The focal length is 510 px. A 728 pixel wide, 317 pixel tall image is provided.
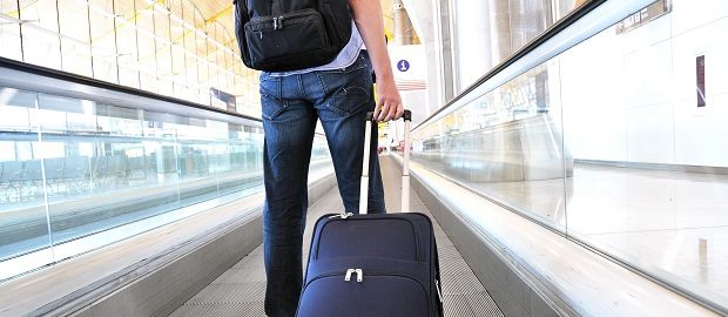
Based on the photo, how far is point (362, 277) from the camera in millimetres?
1366

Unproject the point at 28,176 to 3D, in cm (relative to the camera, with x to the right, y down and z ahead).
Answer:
(-139, 8, 210)

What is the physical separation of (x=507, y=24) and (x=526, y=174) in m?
11.6

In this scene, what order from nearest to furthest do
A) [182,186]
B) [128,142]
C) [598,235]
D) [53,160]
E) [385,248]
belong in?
[385,248], [598,235], [53,160], [128,142], [182,186]

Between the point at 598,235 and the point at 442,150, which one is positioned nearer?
the point at 598,235

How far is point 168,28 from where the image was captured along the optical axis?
26.0 meters

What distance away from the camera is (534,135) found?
109 inches

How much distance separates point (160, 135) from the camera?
3.49m

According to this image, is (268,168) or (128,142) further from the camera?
(128,142)

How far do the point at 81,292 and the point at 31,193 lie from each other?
0.60 metres

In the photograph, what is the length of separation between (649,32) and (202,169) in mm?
3664

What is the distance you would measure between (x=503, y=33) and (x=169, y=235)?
39.8ft

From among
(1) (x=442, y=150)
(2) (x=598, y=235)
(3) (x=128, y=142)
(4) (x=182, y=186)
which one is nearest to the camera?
(2) (x=598, y=235)

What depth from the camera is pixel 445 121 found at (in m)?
7.08

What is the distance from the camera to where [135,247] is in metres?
2.50

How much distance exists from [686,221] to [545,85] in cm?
88

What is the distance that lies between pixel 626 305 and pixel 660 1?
76 cm

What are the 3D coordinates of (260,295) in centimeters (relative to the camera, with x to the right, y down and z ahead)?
(-54, 72, 264)

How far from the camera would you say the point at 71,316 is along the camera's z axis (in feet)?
5.41

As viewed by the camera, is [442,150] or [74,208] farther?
[442,150]

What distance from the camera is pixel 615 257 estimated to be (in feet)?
5.46

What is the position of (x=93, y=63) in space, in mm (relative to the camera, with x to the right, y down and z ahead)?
(-10739, -3751, 20047)

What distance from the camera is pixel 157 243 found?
262cm
